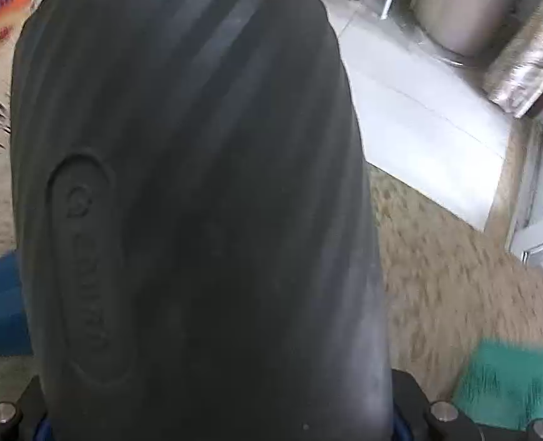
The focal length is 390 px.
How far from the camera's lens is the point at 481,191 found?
122.6 centimetres

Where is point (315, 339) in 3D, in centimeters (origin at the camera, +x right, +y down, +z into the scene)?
(0.8, 2.0, 6.4)

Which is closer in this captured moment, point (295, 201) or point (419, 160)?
point (295, 201)

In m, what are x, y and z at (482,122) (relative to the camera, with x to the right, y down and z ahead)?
(0.831, -0.379, 1.311)

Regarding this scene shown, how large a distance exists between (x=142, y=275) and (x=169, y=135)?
0.02 meters

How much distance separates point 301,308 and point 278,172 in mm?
23

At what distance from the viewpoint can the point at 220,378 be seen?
0.193 ft

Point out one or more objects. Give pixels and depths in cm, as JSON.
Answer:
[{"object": "dark ribbed cup", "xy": [196, 233], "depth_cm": 6.0}]

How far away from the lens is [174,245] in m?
0.06

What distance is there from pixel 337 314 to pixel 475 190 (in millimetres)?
1363

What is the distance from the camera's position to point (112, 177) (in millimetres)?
59

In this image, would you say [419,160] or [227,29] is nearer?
[227,29]

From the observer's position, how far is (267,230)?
62 millimetres

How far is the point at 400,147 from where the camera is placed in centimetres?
124.1

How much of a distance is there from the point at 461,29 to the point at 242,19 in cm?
147.5

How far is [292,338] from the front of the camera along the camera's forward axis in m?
0.06

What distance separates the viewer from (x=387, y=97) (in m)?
1.31
